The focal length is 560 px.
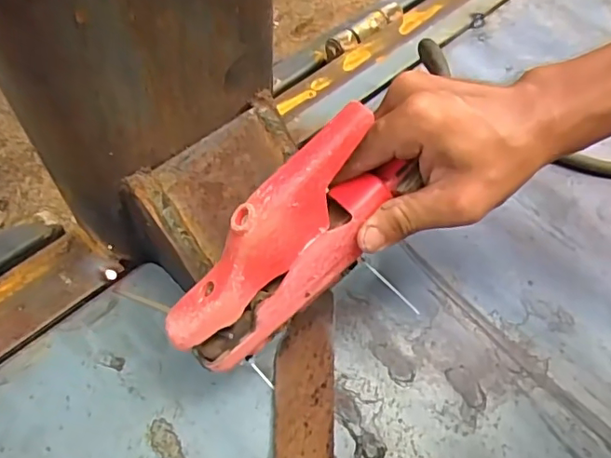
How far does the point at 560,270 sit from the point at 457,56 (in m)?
0.222

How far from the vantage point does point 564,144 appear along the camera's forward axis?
300 millimetres

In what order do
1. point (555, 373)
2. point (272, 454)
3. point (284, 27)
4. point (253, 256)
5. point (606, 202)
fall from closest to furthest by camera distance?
point (253, 256)
point (272, 454)
point (555, 373)
point (606, 202)
point (284, 27)

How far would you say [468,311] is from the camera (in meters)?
0.393

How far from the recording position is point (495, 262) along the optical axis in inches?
16.28

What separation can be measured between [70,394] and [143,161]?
6.07 inches

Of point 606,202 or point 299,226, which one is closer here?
point 299,226

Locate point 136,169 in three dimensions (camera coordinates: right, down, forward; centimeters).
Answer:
(-9.7, -3.4, 32.3)

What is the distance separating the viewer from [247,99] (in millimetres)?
354

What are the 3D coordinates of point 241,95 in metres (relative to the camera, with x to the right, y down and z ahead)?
(-0.040, -0.083, 0.348)

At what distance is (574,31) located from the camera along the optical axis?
1.792ft

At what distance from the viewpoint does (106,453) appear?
1.091ft

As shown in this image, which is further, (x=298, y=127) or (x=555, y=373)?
(x=298, y=127)

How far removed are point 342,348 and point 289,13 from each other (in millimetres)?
2628

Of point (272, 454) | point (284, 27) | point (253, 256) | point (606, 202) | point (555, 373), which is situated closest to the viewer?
point (253, 256)

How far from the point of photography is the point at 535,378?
0.371 meters

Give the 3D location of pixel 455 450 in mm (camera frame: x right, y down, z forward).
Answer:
(93, 136, 345)

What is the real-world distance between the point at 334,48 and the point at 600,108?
0.321 meters

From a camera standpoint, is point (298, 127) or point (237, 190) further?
point (298, 127)

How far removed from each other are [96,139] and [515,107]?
0.721ft

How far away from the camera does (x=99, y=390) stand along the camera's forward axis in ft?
1.154

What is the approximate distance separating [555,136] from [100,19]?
231 millimetres

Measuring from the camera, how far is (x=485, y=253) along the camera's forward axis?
16.37 inches
